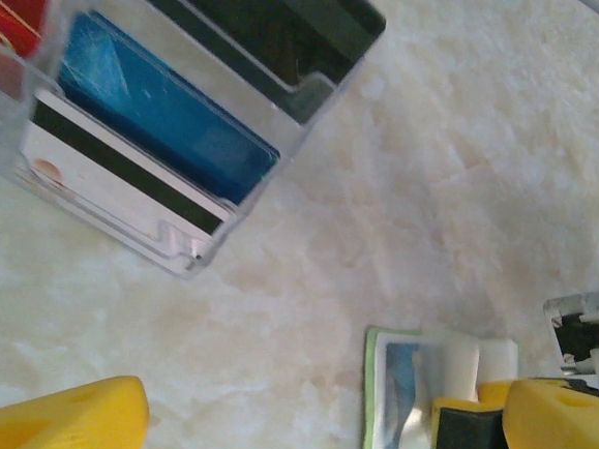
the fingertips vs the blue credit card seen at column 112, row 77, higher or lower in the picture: lower
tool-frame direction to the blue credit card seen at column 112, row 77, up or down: up
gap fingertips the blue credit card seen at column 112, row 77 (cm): 14
